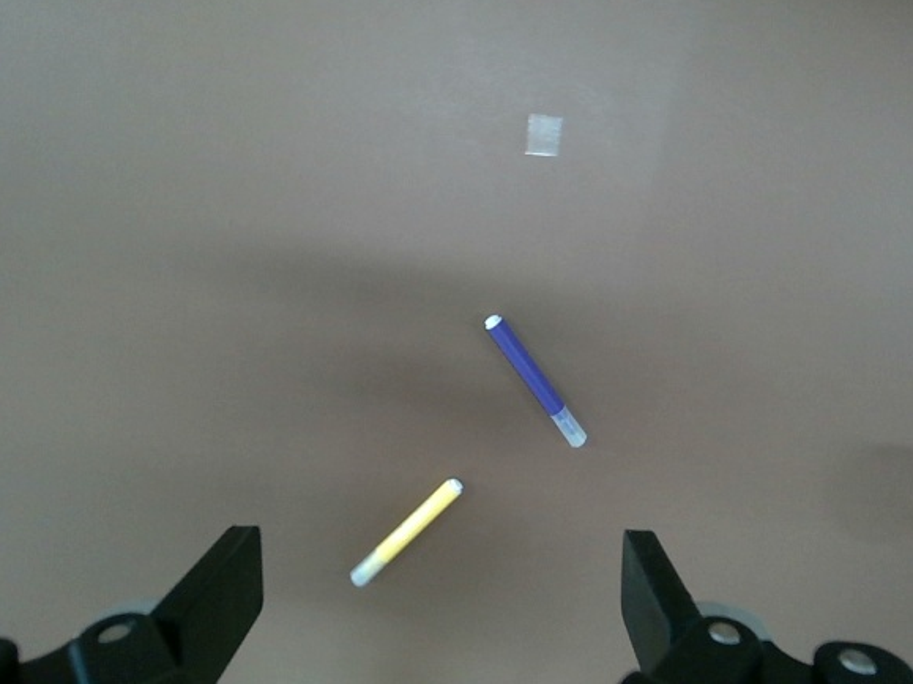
Question for the scene: gripper goes 20 cm ahead in its facing direction — is the yellow pen at (451, 487) still beyond it? Yes or no?

yes

